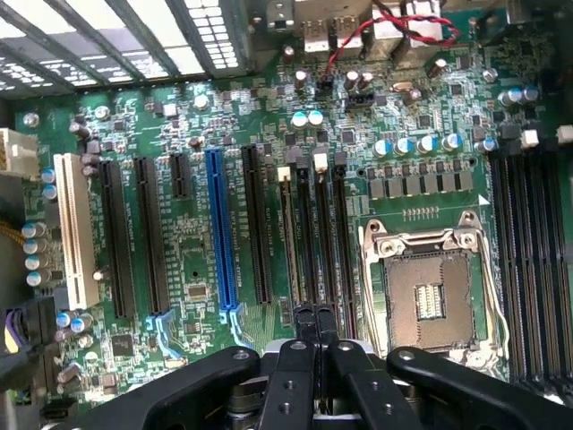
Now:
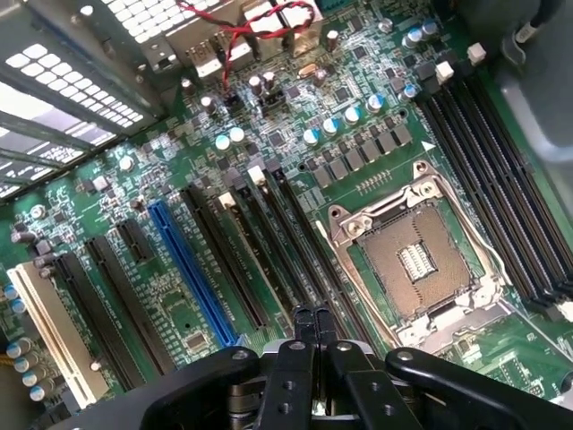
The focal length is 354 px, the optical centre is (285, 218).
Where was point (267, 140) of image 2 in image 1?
[339, 134]
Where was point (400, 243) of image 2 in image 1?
[422, 279]
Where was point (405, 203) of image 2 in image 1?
[441, 244]
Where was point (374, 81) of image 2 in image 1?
[459, 121]
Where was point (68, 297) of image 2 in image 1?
[96, 203]
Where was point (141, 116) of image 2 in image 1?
[236, 64]
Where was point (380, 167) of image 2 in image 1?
[432, 202]
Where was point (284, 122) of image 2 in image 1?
[361, 124]
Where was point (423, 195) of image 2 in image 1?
[460, 244]
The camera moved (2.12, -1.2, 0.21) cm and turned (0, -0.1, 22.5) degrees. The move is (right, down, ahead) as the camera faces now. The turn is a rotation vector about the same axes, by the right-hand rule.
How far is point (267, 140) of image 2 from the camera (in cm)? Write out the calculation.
In image 1: (339, 134)
Lens distortion: small
With the camera's turn undone = (339, 134) rotated by (0, 0.1, -22.5) degrees = (303, 120)
Parallax in x = 303 - 267 = 36 px
Pixels from centre = 303 - 285 = 18 px
Depth = (focal length * move right - pixels from centre * move ahead) / parallax = (354 * 2.12 - 18 * 0.21) / 36 = (750.48 - 3.78) / 36 = 746.7 / 36 = 20.7 cm
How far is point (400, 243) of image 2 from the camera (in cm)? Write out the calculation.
In image 1: (422, 279)
Lens distortion: small
With the camera's turn undone = (422, 279) rotated by (0, 0.1, -22.5) degrees = (436, 222)
Parallax in x = 436 - 400 = 36 px
Pixels from centre = 436 - 285 = 151 px
Depth = (focal length * move right - pixels from centre * move ahead) / parallax = (354 * 2.12 - 151 * 0.21) / 36 = (750.48 - 31.71) / 36 = 718.77 / 36 = 20.0 cm
